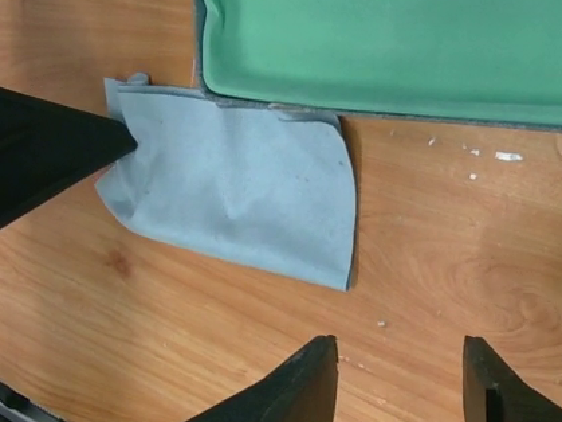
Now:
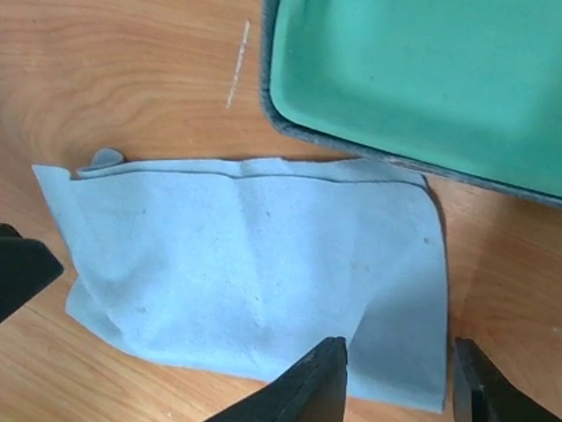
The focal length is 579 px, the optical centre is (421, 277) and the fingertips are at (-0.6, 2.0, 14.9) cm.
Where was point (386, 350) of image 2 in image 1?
[315, 242]
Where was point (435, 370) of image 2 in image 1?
[344, 258]
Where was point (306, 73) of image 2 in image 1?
[226, 63]
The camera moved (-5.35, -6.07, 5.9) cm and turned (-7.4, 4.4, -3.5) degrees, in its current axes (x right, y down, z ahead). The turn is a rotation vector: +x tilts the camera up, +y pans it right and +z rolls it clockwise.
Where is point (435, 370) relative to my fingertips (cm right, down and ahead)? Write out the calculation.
In image 1: (344, 258)
Lens distortion: small
With the camera's turn undone = (344, 258) rotated by (7.4, -4.4, 3.5) degrees = (300, 175)
Disparity in y = 175 - 370 = -195 px
Pixels from centre = 175 - 277 = -102 px
Depth = (focal length · move down - pixels from centre · move ahead) / disparity = (579 · (-6.07) - (-102) · 5.9) / (-195) = (-3514.53 - (-601.8)) / (-195) = -2912.73 / (-195) = 14.9 cm
Right of the camera = (x - centre x) · depth / focal length = (435 - 421) · 14.9 / 579 = 0.4 cm
Down from the camera = (y - centre y) · depth / focal length = (370 - 277) · 14.9 / 579 = 2.4 cm
Offset = (right, down, depth) - fingertips = (0.4, 2.4, 14.9) - (-0.6, 2.0, 14.9) = (1.0, 0.4, 0.0) cm
Would the fingertips close on that exact spot? yes
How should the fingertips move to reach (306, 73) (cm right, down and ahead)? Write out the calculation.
In image 1: (226, 63)
Lens distortion: small
With the camera's turn undone = (226, 63) rotated by (7.4, -4.4, 3.5) degrees = (178, -49)
Disparity in x = 178 - 306 = -128 px
Pixels from centre = 178 - 421 = -243 px
Depth = (focal length · move right - pixels from centre · move ahead) / disparity = (579 · (-5.35) - (-243) · 5.9) / (-128) = (-3097.65 - (-1433.7)) / (-128) = -1663.95 / (-128) = 13.0 cm
Right of the camera = (x - centre x) · depth / focal length = (306 - 421) · 13.0 / 579 = -2.6 cm
Down from the camera = (y - centre y) · depth / focal length = (73 - 277) · 13.0 / 579 = -4.6 cm
Offset = (right, down, depth) - fingertips = (-2.6, -4.6, 13.0) - (-0.6, 2.0, 14.9) = (-2.0, -6.6, -1.9) cm
Would the fingertips close on that exact spot? no
